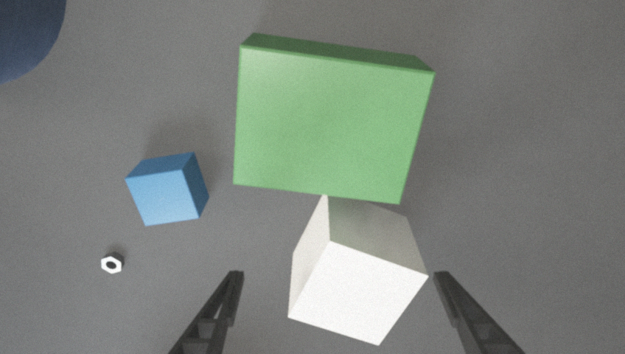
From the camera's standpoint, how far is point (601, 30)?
159mm

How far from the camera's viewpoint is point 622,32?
159 millimetres

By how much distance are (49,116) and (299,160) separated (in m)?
0.118

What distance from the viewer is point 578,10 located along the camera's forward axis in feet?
0.510

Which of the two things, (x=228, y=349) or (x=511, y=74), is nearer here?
(x=511, y=74)

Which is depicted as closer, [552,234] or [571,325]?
[552,234]

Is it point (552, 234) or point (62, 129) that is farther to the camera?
point (552, 234)

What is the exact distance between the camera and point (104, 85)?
0.560ft

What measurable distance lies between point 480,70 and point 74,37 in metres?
0.169

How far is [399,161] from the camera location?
0.490 ft

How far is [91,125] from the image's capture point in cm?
17.9

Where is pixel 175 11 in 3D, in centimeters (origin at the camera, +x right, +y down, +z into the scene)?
(-5.5, -6.6, 15.7)

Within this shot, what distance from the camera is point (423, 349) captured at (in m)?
0.245

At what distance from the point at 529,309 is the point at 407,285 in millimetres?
113

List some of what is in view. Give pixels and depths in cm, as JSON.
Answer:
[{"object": "block", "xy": [327, 117], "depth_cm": 14.2}, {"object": "nut", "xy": [113, 265], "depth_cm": 21.3}, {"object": "cube", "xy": [354, 269], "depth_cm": 16.0}]

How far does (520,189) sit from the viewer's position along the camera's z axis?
0.193m

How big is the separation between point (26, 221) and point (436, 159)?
0.209m

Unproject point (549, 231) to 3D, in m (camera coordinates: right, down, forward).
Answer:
(0.122, 0.028, 0.204)
